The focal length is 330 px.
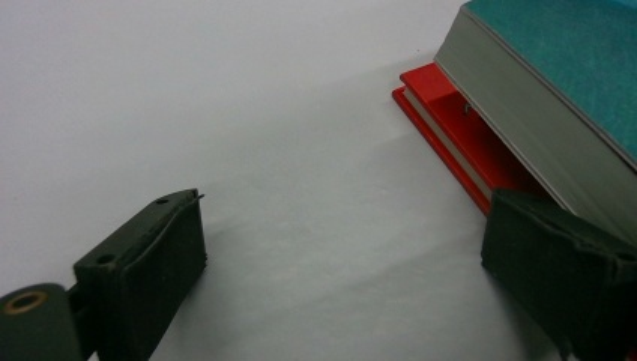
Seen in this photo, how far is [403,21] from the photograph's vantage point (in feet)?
0.50

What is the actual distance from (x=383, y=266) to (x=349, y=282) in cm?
1.1

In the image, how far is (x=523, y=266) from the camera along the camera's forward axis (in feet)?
0.24

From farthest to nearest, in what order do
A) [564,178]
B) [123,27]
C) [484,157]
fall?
[123,27] > [484,157] > [564,178]

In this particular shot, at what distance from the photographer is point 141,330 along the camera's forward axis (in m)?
0.06

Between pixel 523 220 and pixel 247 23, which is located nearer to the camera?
pixel 523 220

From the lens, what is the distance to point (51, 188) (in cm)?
11.1

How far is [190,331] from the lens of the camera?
0.09 m

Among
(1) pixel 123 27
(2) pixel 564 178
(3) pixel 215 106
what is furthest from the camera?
(1) pixel 123 27

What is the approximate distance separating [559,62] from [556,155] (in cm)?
2.1

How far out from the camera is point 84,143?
11.9 cm

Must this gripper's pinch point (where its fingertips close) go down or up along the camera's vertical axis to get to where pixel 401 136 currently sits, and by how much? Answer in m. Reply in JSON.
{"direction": "up", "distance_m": 0.024}

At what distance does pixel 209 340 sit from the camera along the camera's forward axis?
0.292 ft

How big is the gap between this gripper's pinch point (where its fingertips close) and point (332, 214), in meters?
0.009

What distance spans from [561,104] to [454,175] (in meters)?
0.05

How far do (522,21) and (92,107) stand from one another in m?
0.15

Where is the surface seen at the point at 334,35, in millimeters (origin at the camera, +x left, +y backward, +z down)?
(-7, -147, -66)

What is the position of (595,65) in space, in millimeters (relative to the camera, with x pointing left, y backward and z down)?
(-62, -72, -26)

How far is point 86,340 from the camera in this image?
0.182 ft

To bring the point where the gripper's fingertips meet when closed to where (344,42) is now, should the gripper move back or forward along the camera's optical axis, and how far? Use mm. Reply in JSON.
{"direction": "forward", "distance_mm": 31}

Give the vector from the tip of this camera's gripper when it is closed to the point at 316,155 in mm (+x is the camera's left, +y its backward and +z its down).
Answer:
(10, -3, -16)

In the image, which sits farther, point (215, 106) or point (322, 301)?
point (215, 106)

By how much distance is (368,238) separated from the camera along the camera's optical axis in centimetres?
10.2

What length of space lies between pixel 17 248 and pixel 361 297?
0.11 m

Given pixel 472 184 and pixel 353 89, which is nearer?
pixel 472 184

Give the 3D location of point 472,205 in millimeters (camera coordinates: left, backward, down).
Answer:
(-51, -107, 8)

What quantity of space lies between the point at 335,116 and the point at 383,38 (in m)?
0.05
